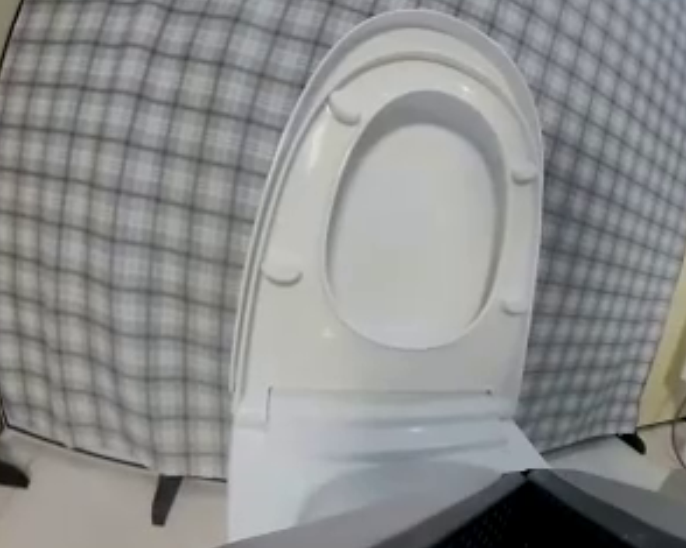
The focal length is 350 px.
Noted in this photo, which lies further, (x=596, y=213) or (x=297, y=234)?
(x=596, y=213)

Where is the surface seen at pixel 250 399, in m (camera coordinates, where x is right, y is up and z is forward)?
(-0.109, -0.139, 0.414)

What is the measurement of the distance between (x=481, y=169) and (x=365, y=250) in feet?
0.661

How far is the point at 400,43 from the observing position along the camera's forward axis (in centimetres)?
42.5

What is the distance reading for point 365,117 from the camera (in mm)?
390

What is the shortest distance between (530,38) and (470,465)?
2.644ft

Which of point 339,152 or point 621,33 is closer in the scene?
point 339,152

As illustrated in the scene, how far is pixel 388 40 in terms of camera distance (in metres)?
0.425

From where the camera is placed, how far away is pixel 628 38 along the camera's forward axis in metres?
0.597

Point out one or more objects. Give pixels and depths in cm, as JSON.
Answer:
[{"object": "lid", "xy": [421, 199], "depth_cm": 46.5}]

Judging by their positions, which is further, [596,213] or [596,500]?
[596,213]

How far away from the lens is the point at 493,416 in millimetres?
443

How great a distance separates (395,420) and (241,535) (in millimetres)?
218

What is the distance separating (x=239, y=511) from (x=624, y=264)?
40.15 inches

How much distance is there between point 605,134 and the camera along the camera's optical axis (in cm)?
65.9

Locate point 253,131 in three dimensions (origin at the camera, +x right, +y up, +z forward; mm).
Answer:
(-165, 241, 634)

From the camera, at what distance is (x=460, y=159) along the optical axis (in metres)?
0.465

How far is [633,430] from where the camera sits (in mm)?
937
